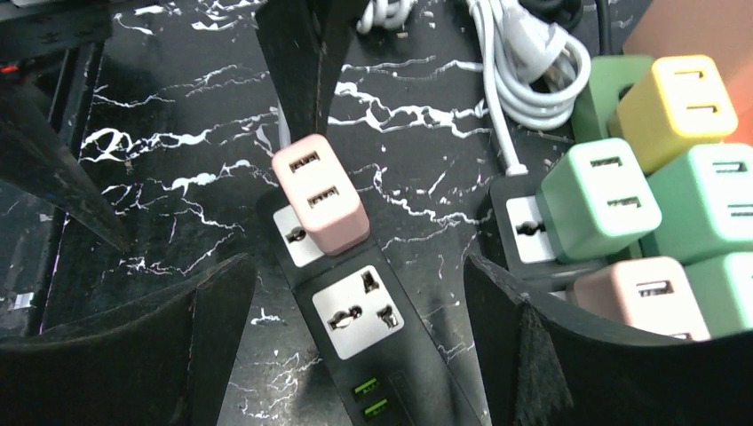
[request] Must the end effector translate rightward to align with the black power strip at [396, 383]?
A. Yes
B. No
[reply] A
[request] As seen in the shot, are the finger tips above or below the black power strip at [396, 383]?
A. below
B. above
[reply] B
